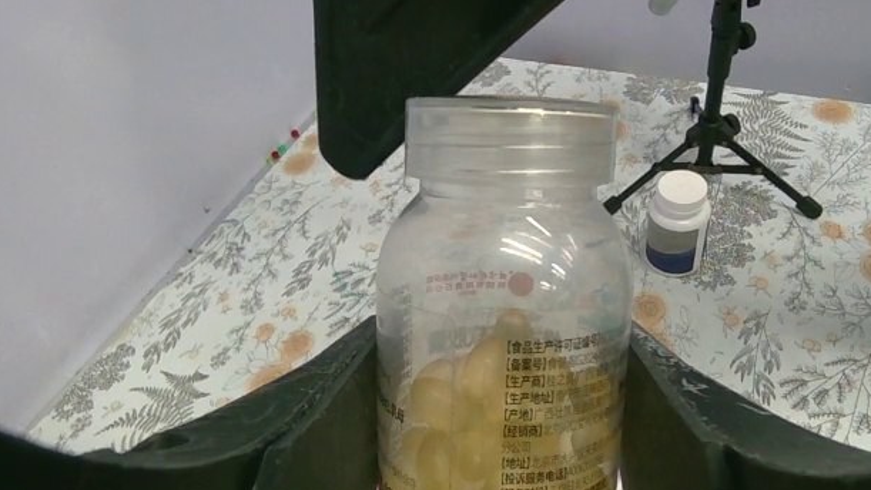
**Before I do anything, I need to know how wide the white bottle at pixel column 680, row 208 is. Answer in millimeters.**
Just about 45 mm.

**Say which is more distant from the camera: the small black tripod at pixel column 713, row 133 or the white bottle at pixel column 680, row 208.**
the small black tripod

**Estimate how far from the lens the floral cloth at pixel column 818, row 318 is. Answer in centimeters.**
Looks like 49.5 cm.

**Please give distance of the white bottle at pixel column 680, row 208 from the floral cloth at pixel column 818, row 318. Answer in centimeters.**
approx 14.6 cm

